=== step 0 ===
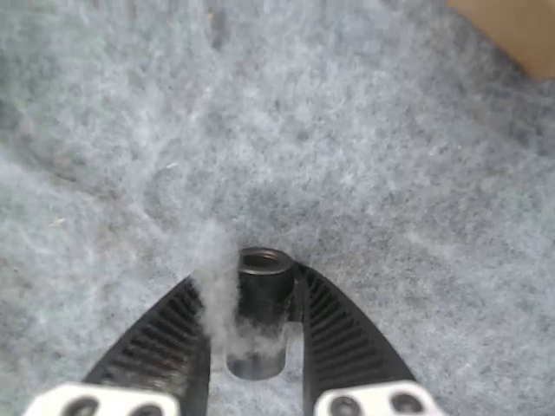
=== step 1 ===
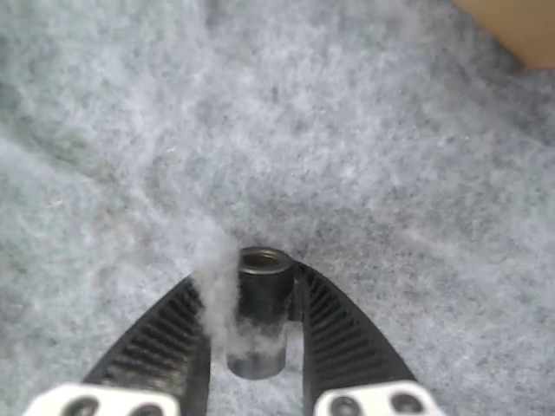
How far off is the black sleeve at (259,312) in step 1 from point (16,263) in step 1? They're about 0.077 metres apart.
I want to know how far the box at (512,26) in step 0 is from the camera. The camera is 0.094 metres from the box at (512,26) in step 0.
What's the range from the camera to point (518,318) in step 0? About 0.129 metres from the camera.
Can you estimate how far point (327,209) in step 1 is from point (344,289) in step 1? That's roughly 0.028 metres.
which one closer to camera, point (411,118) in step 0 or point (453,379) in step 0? I'd say point (411,118) in step 0.
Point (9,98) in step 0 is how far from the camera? I'd say 0.108 metres.
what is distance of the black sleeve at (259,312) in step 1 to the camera Approximately 0.108 metres.
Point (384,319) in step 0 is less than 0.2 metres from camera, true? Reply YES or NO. YES
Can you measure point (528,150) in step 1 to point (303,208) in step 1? I'd say 0.068 metres.
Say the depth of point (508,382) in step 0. That's 0.136 metres.
